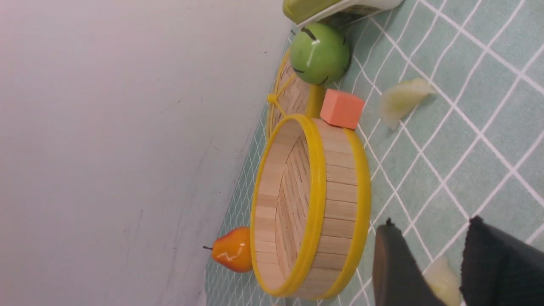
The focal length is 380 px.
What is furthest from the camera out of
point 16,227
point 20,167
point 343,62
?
point 16,227

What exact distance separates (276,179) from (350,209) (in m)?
0.205

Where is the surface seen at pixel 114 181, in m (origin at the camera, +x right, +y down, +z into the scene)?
(-0.356, 0.046, 0.834)

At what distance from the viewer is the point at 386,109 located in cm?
36.7

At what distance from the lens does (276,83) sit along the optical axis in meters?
0.671

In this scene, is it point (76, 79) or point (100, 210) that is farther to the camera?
point (100, 210)

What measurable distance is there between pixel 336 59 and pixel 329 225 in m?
0.206

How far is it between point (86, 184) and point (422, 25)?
73.3cm

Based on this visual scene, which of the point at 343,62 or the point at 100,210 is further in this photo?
the point at 100,210

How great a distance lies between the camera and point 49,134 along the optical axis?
2.453 feet

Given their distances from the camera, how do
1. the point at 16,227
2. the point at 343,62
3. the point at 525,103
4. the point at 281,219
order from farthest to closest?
the point at 16,227 → the point at 281,219 → the point at 343,62 → the point at 525,103

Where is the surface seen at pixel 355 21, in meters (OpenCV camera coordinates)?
(0.094, -0.172, 0.481)

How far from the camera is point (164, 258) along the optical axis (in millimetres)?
984

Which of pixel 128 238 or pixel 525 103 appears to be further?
pixel 128 238

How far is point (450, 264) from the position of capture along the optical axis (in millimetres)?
289

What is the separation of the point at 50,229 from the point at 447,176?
0.854m

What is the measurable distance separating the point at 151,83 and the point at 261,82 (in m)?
0.213

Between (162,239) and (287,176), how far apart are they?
51.7 centimetres

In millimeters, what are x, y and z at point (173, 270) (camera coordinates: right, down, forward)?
(-280, 290, 1013)

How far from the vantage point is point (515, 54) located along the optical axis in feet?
0.859

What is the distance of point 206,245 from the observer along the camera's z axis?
0.994 meters

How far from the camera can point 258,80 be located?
0.778 m

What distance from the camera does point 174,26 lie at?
68.9 centimetres
